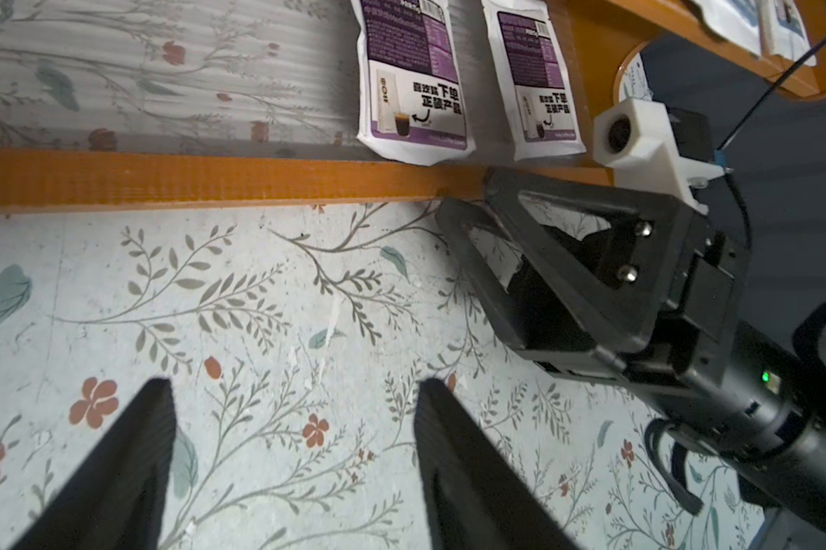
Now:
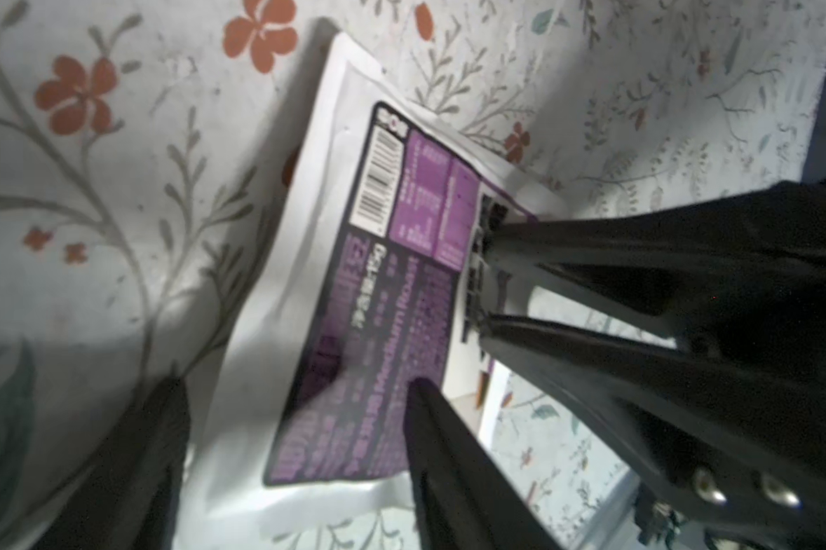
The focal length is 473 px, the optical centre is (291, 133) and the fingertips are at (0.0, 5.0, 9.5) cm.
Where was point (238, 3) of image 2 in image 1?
[79, 392]
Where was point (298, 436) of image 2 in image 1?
out of view
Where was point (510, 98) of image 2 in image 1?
[301, 398]
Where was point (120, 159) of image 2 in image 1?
[2, 499]
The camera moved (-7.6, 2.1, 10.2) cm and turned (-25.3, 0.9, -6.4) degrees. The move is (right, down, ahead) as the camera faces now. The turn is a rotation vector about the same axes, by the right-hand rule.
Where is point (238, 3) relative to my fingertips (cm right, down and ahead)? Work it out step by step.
In image 1: (79, 392)
Lens distortion: small
Without the rotation = (79, 392) rotated by (25.3, -0.9, 6.4) degrees = (81, 140)
Shift in x = 81 - 238 = -157 px
Pixels from centre = 81 - 291 = -210 px
Depth = (focal length · move right - pixels from centre · move ahead) / shift = (473 · (-7.6) - (-210) · 10.2) / (-157) = (-3594.8 - (-2142)) / (-157) = -1452.8 / (-157) = 9.3 cm
Right of the camera = (x - centre x) · depth / focal length = (238 - 291) · 9.3 / 473 = -1.0 cm
Down from the camera = (y - centre y) · depth / focal length = (3 - 133) · 9.3 / 473 = -2.6 cm
Offset = (right, down, depth) - fingertips = (-1.0, -2.6, 9.3) - (0.0, 5.0, 9.5) = (-1.0, -7.6, -0.2) cm
Would closing now pinch that exact spot? no
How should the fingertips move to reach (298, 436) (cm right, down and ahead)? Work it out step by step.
In image 1: out of view, so can't triangulate
Depth ≈ 11.3 cm
Right of the camera ≈ 0.2 cm
Down from the camera ≈ 6.8 cm
Offset = (right, down, depth) - fingertips = (0.2, 6.8, 11.3) - (0.0, 5.0, 9.5) = (0.2, 1.8, 1.8) cm
Would closing now pinch that exact spot? no
